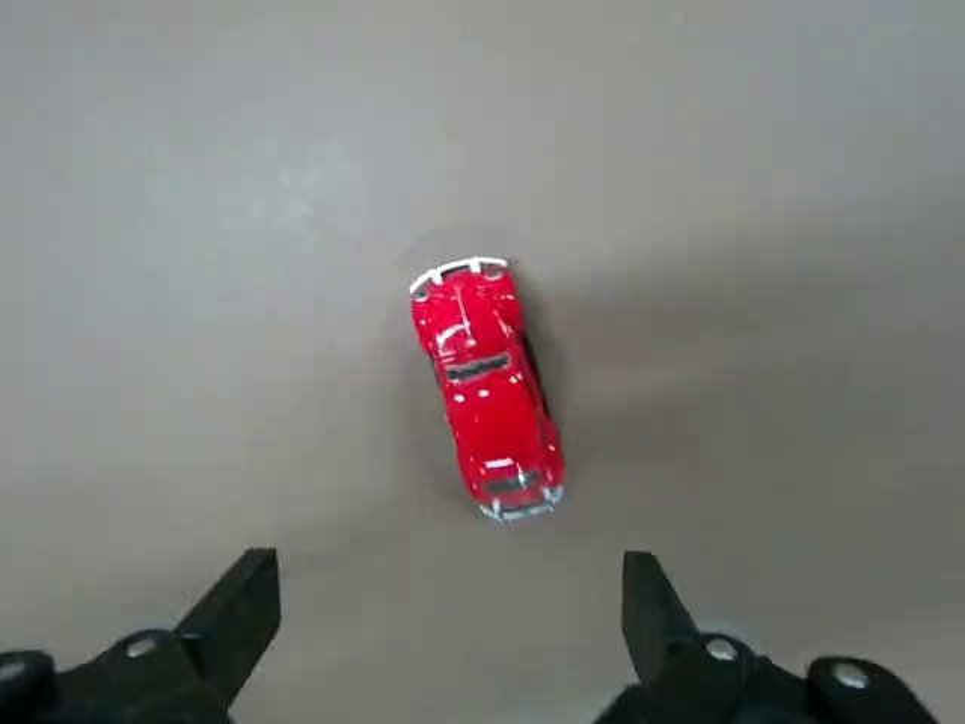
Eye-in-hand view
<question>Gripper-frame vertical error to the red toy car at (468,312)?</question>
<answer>Go 6cm up.</answer>
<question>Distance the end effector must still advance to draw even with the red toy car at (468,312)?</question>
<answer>About 9cm along the axis.</answer>
